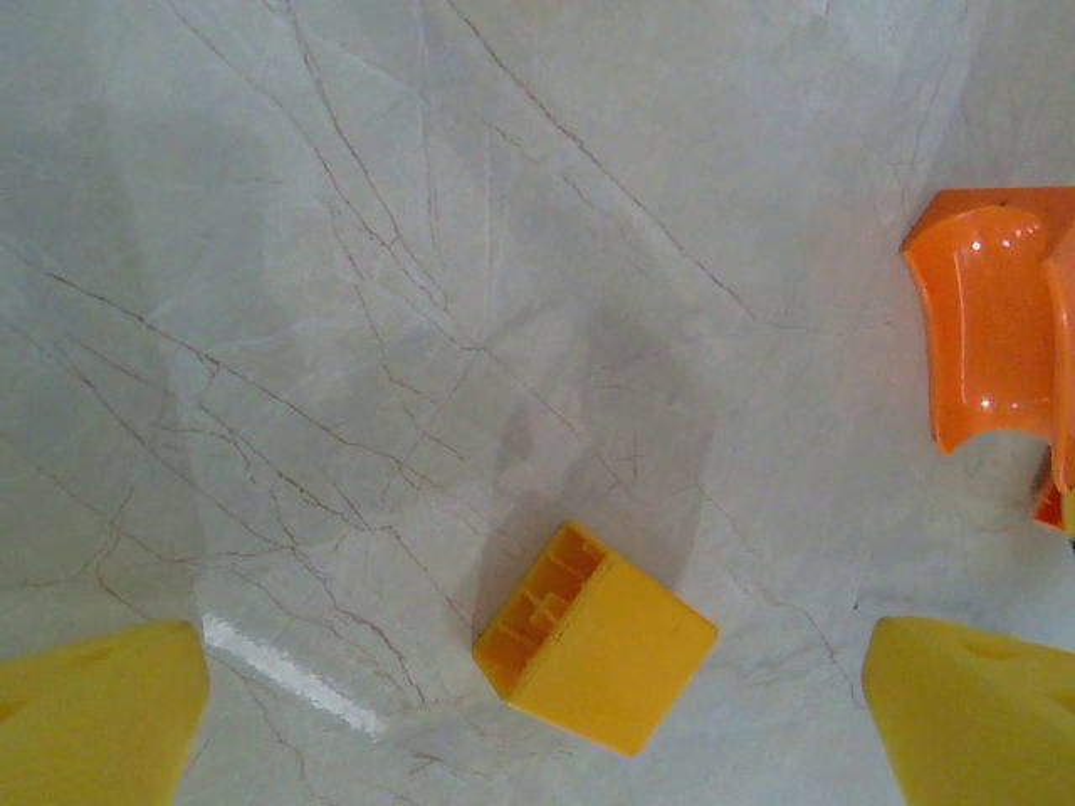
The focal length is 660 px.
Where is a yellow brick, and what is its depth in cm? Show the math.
Pixel: (593, 660)
Edges: (542, 717), (645, 574)
Apparent span = √((645 − 542)² + (717 − 574)²) = 176 px
Real span ≈ 3.1 cm
Depth = focal length × real span / apparent span = 660 × 3.1 / 176 = 11.6 cm
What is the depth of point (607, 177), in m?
0.111
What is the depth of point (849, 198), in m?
0.140
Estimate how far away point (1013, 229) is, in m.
0.138
